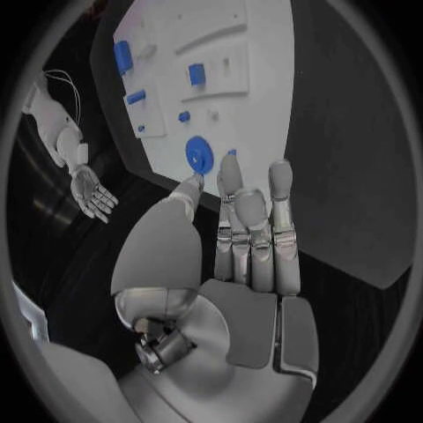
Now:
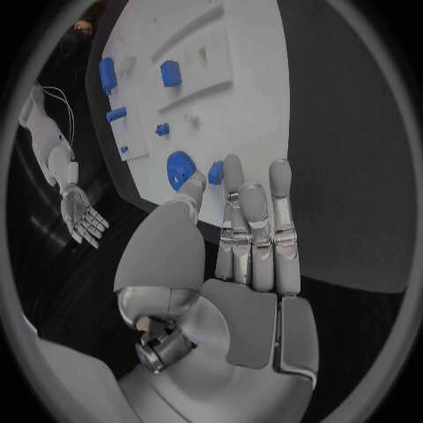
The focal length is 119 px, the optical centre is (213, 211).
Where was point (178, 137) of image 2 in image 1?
[198, 126]
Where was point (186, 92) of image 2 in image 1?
[209, 91]
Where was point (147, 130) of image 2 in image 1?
[167, 115]
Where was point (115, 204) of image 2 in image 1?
[121, 177]
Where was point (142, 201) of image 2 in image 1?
[154, 175]
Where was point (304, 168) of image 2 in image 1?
[298, 165]
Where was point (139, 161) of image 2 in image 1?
[155, 140]
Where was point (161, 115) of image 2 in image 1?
[183, 104]
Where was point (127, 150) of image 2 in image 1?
[143, 129]
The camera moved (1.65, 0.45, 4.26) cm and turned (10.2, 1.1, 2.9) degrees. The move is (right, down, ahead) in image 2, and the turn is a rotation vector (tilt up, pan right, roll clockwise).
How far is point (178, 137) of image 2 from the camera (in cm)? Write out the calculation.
Same point in image 1: (198, 126)
Lens distortion: too large to triangulate
Estimated depth ~ 15.6 cm
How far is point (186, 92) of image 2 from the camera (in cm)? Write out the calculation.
Same point in image 1: (209, 91)
Lens distortion: too large to triangulate
Estimated depth ~ 10.9 cm
